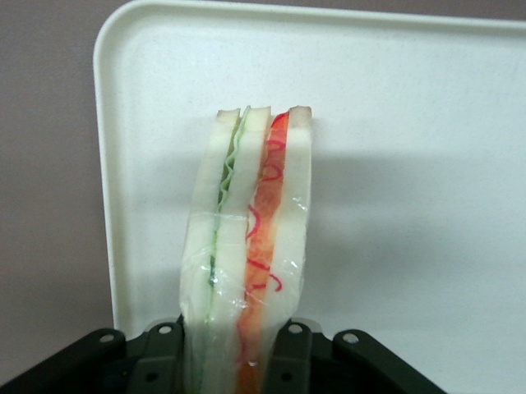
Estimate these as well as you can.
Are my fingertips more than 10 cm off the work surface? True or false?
False
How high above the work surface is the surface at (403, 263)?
It's 0.0 cm up.
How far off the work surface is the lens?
The camera is at 19.3 cm.
